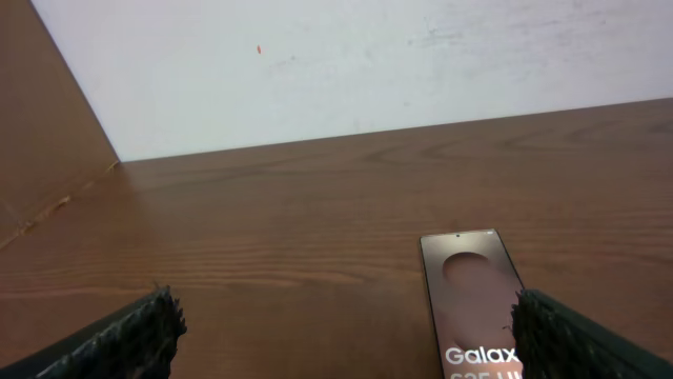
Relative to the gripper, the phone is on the right.
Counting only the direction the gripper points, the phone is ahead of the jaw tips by 16 cm.
